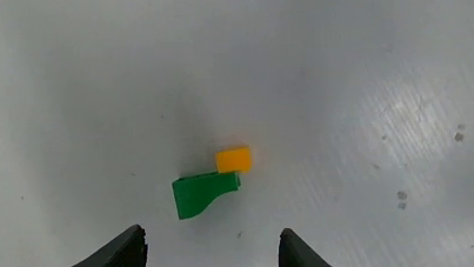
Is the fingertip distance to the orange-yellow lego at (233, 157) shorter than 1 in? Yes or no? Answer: no
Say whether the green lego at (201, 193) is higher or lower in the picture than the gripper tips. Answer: higher
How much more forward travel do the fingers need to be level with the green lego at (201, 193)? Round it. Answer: 6 cm
